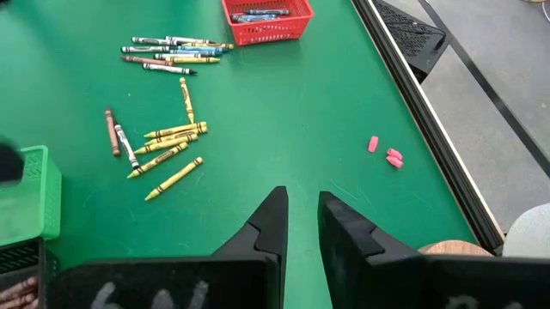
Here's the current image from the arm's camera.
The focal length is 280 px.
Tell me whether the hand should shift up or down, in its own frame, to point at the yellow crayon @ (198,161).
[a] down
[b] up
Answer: a
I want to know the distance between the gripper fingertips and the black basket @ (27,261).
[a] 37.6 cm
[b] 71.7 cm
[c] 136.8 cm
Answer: a
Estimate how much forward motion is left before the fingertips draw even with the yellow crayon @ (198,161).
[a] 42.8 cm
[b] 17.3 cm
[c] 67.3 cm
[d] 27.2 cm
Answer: d
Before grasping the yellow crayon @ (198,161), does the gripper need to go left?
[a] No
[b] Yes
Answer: b
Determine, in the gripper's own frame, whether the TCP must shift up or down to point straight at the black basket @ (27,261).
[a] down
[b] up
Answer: a
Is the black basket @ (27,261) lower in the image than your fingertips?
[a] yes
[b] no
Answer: a
